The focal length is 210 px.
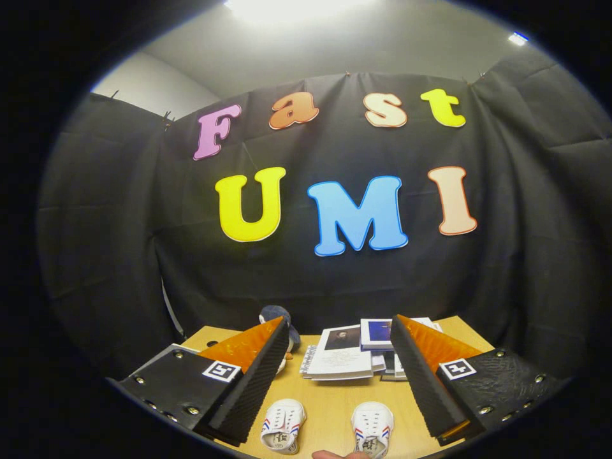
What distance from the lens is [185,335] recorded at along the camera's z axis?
1.033 m

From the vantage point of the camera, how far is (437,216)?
0.683m

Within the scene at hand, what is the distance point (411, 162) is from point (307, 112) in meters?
0.553

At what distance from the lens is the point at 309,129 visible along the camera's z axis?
2.756 ft

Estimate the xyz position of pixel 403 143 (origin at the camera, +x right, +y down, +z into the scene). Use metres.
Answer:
(0.385, -0.420, 0.732)

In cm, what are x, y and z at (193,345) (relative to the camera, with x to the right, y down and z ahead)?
(-53.0, 56.3, 68.9)

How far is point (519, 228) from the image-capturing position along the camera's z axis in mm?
523

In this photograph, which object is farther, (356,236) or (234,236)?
(234,236)

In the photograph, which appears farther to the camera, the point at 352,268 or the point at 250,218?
the point at 250,218

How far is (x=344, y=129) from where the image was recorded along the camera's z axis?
0.799 m

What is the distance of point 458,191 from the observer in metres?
0.657

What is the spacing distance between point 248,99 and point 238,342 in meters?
1.309

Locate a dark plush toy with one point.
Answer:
(293,338)

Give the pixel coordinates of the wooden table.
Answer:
[329, 399]

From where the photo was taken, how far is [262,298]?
854 mm

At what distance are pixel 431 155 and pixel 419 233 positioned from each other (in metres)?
0.382

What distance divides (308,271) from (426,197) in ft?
1.862

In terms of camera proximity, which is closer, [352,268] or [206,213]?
[352,268]

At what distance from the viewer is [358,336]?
548mm
